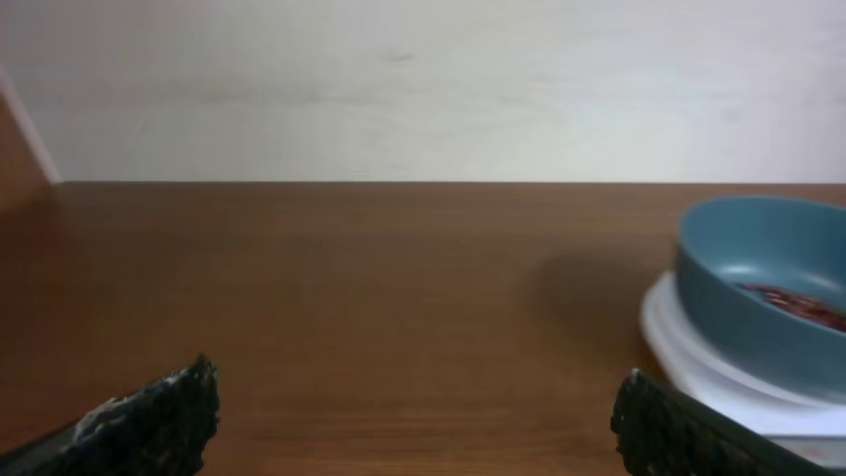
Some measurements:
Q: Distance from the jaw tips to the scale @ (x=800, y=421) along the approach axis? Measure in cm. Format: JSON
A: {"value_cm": 10.9}
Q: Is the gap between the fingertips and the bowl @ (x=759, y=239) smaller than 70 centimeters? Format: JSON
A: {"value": true}
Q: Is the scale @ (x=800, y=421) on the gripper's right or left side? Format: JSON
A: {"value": "right"}
